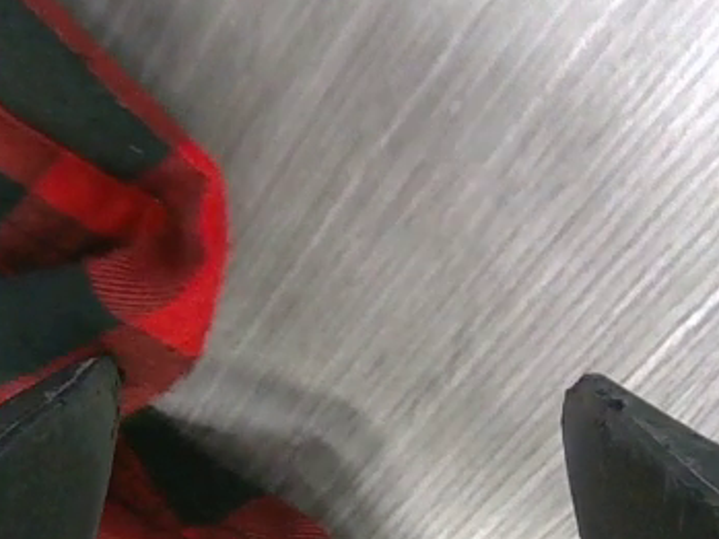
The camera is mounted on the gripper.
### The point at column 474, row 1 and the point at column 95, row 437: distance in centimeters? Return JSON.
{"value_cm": 9.7}

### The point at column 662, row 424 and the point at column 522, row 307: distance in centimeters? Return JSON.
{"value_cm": 6.0}

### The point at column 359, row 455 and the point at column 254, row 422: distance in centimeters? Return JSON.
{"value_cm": 2.4}

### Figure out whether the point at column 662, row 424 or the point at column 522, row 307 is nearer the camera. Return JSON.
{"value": "point at column 662, row 424"}

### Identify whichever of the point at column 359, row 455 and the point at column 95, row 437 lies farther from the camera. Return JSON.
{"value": "point at column 359, row 455"}

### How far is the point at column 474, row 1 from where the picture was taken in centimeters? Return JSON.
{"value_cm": 15.4}

